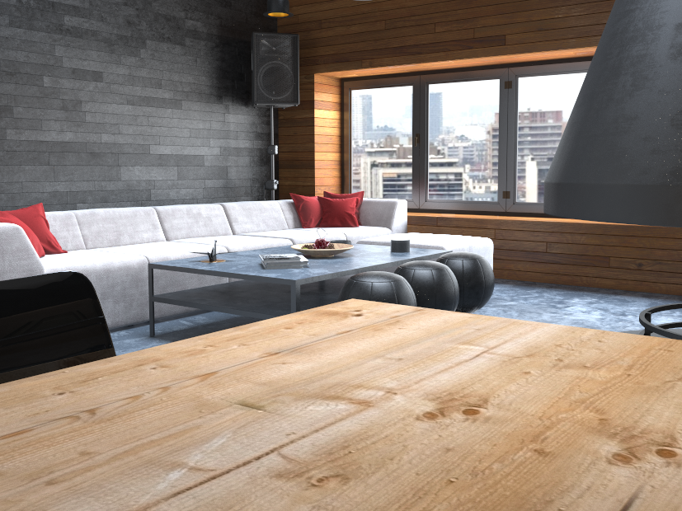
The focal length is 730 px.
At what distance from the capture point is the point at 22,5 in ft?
18.2

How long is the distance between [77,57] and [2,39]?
62 cm

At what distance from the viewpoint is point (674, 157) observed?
1.52 m

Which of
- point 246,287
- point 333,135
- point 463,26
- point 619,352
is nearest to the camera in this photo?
point 619,352

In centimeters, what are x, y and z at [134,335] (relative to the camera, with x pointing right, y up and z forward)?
(-121, -47, 434)

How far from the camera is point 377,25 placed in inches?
276

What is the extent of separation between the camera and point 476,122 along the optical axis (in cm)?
698

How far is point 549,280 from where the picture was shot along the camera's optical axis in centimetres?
620

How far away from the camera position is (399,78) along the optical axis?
743cm

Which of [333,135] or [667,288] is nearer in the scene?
[667,288]

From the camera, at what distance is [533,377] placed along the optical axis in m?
0.87

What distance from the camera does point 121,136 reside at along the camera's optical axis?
20.8 ft

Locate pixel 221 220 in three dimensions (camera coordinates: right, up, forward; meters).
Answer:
(-0.97, 0.29, 6.01)

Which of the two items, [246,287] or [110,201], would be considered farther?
[110,201]

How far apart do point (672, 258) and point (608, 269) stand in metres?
0.51

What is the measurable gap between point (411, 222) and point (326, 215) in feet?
2.75

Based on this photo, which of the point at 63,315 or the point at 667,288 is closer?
the point at 63,315

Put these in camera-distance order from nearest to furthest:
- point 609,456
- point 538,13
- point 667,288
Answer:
point 609,456 < point 667,288 < point 538,13

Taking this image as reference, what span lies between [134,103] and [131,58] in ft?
1.24

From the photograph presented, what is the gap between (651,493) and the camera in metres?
0.56

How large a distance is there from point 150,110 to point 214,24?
1173mm

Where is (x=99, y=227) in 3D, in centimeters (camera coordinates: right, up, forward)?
(-166, 19, 511)

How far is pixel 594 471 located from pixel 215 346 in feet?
1.92
